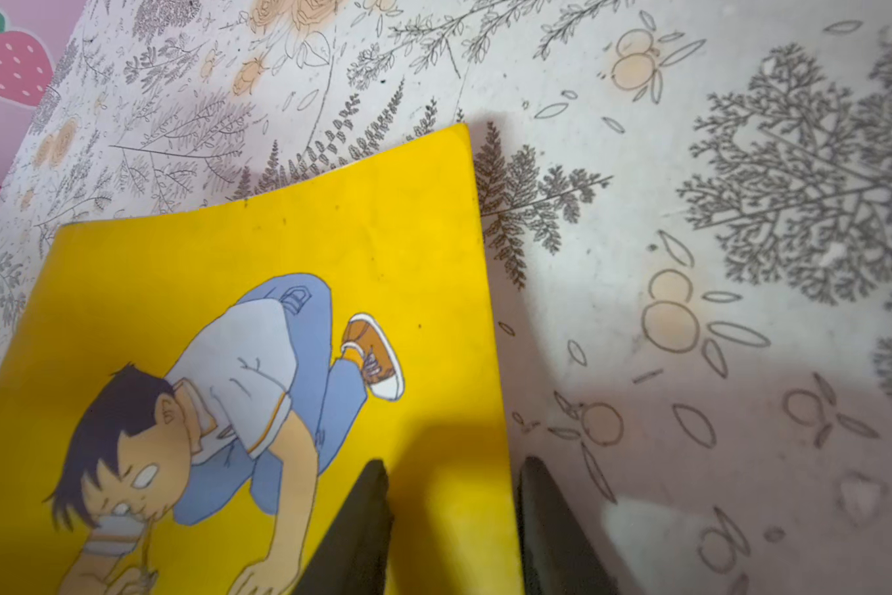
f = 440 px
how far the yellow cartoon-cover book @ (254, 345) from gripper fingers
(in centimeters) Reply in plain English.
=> The yellow cartoon-cover book @ (254, 345) sits 7.2 centimeters from the gripper's fingertips.
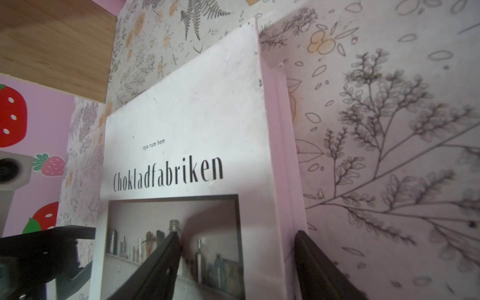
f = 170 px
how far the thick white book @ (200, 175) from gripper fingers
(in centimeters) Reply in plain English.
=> The thick white book @ (200, 175) sits 4.1 centimeters from the gripper's fingertips.
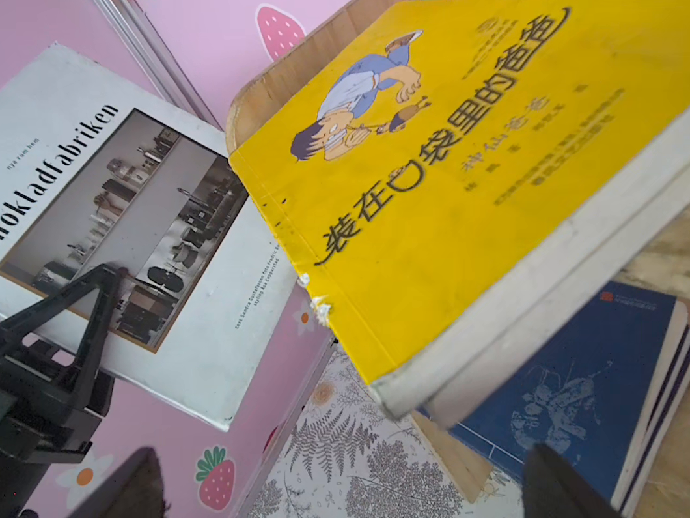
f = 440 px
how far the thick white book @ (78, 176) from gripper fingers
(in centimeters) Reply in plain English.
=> The thick white book @ (78, 176) sits 29.3 centimeters from the gripper's fingertips.
